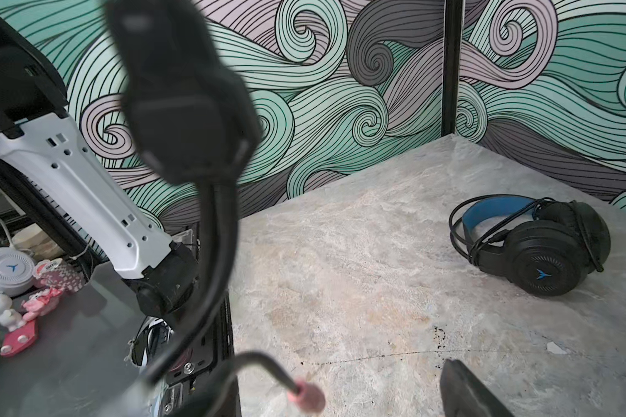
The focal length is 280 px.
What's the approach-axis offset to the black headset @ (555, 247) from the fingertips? 241 mm.
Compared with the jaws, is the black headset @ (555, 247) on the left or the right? Right.
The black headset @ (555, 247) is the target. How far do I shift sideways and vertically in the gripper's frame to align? Right 283 mm / down 110 mm.
